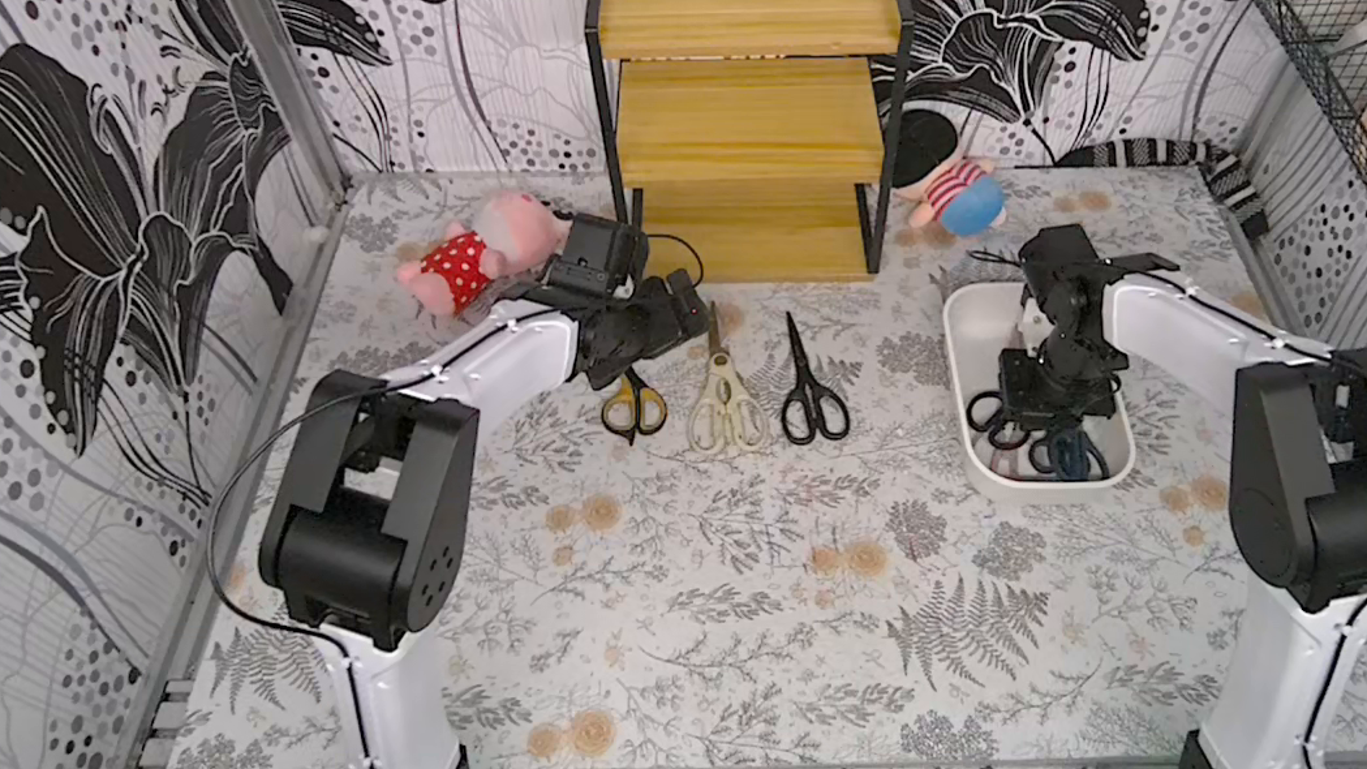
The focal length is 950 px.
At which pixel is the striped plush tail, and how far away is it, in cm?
(1223, 167), 123.4 cm
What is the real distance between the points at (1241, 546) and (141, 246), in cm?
93.3
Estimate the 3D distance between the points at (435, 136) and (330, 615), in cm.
78.9
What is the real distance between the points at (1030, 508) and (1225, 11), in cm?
61.9
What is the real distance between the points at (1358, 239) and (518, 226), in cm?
93.9
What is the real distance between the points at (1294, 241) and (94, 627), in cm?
134.1
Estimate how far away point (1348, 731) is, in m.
0.808
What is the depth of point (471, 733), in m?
0.819
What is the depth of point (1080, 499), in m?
0.950
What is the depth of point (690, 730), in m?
0.818
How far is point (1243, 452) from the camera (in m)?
0.556
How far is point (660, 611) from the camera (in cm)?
88.5
